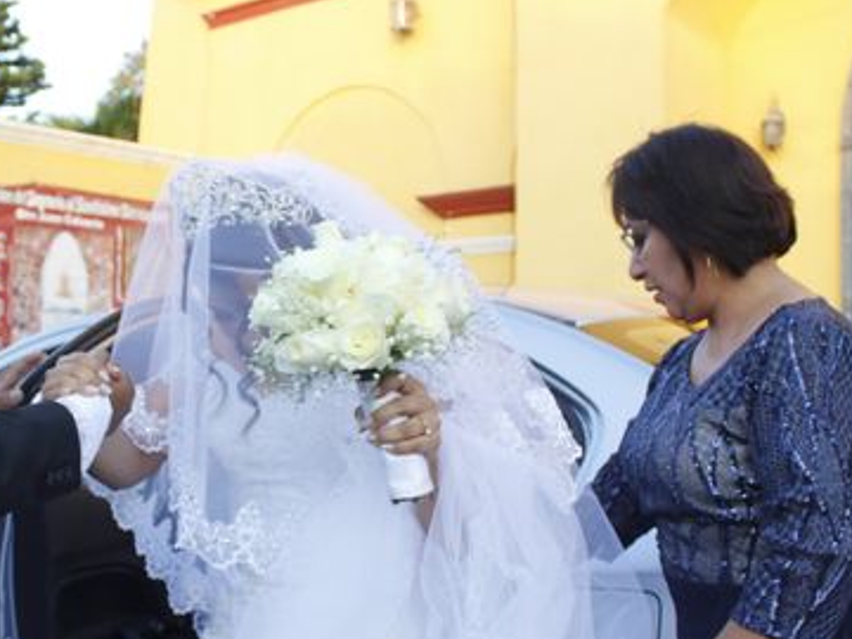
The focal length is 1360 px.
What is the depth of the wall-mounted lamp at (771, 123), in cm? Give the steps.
Opposite edges: (773, 101), (773, 152)
True size: about 33.2 cm
Apparent size = 152 - 101 = 51 px
Depth = focal length * true size / apparent size = 1360 * 33.2 / 51 = 885.3 cm
